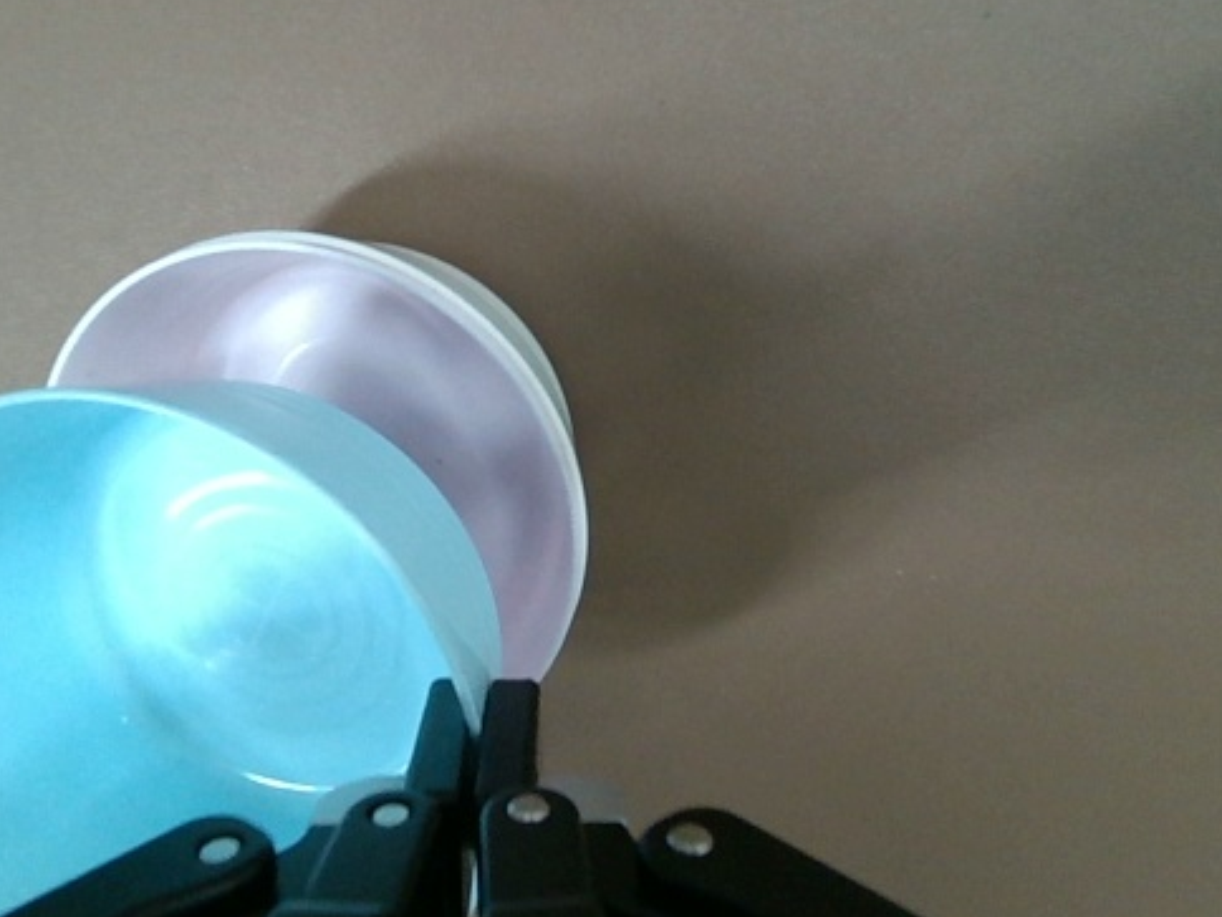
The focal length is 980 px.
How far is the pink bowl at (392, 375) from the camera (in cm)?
21.8
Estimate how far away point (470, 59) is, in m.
0.21
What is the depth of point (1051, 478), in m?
0.22
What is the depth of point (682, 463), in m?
0.23
